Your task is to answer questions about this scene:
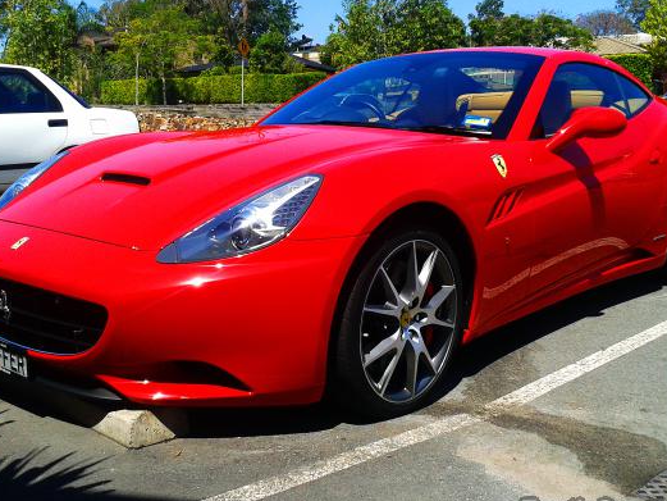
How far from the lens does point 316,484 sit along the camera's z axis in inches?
106

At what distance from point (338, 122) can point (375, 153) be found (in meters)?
0.89

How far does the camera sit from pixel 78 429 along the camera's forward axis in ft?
10.2

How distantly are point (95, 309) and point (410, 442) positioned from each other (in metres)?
1.15

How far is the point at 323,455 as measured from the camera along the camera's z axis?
9.53ft

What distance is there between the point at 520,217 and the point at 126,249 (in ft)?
5.40

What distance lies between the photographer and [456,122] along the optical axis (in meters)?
3.86

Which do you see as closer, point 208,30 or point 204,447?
point 204,447

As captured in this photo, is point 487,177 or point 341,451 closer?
point 341,451

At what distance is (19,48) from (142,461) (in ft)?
107

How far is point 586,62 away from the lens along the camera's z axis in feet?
15.0

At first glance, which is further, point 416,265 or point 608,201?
point 608,201

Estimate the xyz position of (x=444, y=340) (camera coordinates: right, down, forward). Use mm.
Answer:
(435, 350, 3382)

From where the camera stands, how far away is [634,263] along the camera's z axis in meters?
4.60

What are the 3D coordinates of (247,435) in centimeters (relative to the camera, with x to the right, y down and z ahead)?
(-30, 65, 307)

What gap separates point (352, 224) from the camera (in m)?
2.93

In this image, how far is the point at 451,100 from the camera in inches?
158

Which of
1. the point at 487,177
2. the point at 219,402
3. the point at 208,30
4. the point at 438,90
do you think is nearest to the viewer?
the point at 219,402

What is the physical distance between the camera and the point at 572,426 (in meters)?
3.18

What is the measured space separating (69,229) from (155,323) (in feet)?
1.91

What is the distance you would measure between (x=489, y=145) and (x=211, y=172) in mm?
1197

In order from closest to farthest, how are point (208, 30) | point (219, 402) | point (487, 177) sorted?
point (219, 402) → point (487, 177) → point (208, 30)

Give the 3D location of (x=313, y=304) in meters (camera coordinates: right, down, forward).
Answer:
(-0.07, 0.18, 2.83)
